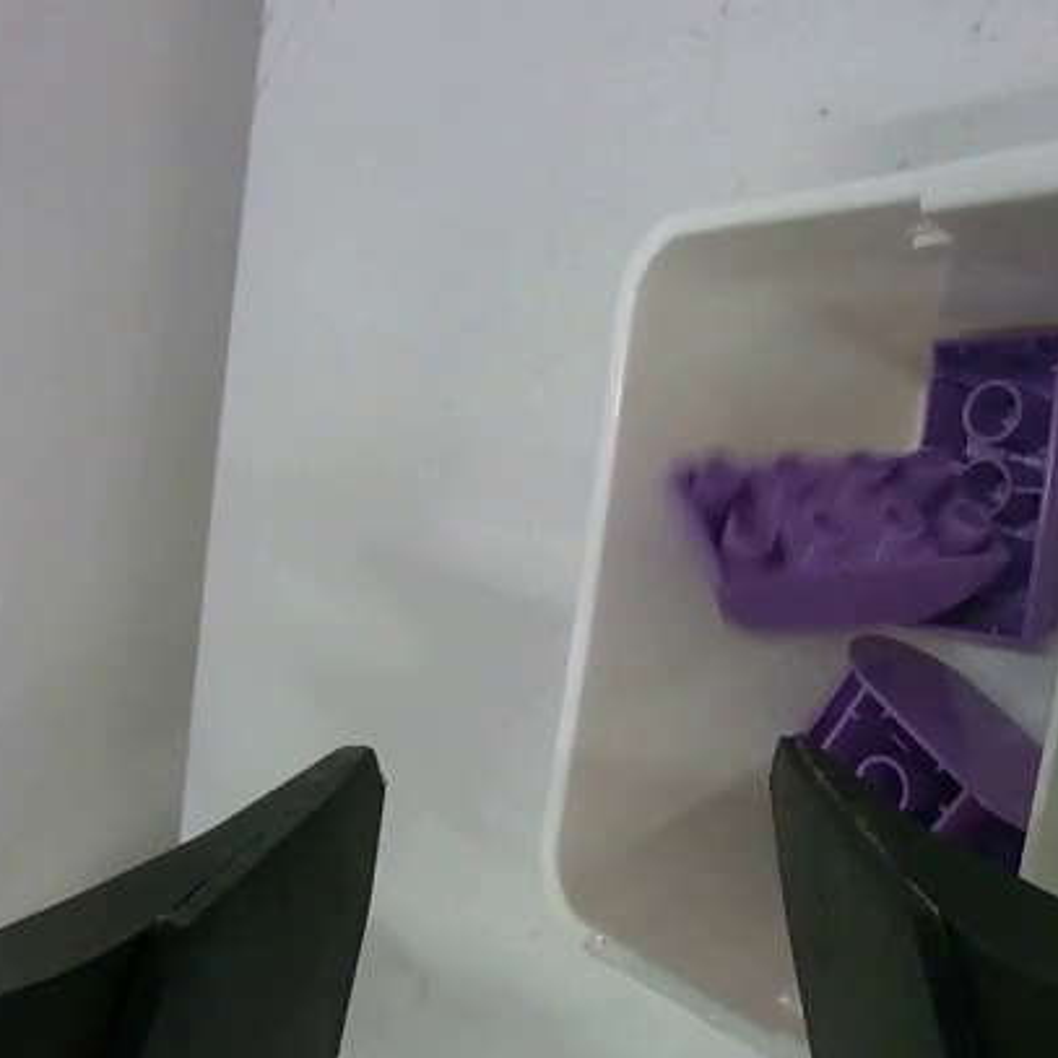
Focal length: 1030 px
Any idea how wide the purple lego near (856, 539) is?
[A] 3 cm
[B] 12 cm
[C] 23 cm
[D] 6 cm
A
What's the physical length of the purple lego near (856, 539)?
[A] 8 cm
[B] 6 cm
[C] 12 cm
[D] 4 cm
B
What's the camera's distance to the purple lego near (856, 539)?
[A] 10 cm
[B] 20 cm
B
